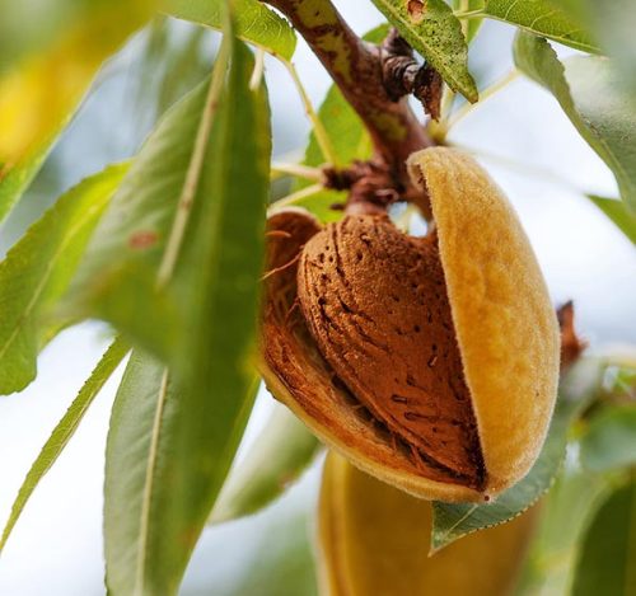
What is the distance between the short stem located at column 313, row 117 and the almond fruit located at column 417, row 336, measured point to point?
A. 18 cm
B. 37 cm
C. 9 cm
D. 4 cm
D.
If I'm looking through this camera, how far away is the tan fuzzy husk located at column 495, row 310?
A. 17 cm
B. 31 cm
A.
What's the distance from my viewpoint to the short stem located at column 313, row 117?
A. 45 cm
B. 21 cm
B.
